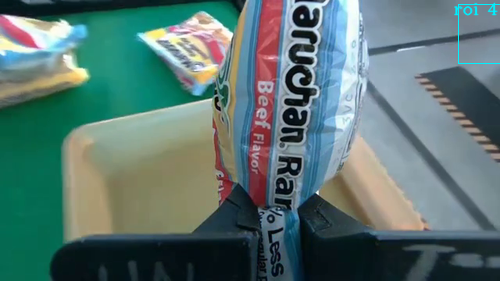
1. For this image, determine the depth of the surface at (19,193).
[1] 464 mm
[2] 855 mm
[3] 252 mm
[3] 252 mm
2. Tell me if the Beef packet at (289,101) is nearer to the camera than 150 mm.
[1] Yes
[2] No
[1] Yes
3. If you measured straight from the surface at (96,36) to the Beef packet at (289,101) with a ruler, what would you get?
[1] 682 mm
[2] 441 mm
[2] 441 mm
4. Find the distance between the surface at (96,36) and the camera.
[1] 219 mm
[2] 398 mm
[2] 398 mm
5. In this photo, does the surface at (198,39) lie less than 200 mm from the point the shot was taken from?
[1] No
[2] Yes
[1] No
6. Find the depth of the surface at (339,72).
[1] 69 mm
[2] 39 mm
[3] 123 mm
[1] 69 mm
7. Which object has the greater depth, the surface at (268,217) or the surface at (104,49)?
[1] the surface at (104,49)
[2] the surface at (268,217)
[1] the surface at (104,49)
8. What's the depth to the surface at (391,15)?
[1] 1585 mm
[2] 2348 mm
[2] 2348 mm
